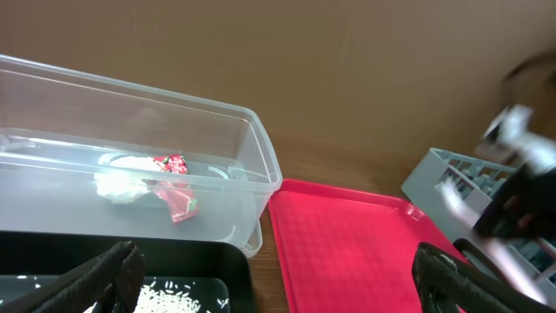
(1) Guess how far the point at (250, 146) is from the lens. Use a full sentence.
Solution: Looking through the camera, the point at (250, 146) is about 37.4 centimetres away.
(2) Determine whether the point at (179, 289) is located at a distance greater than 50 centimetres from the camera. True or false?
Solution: False
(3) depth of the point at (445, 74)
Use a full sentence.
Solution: In camera coordinates, the point at (445, 74) has a depth of 65.2 centimetres.
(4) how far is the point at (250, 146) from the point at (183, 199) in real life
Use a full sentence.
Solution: In the real scene, the point at (183, 199) and the point at (250, 146) are separated by 14.5 centimetres, point to point.
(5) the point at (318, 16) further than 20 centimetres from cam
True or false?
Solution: True
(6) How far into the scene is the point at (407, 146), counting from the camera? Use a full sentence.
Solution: The distance from the camera to the point at (407, 146) is 74.8 centimetres.
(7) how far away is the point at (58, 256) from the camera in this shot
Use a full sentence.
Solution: The scene depth at the point at (58, 256) is 22.4 centimetres.
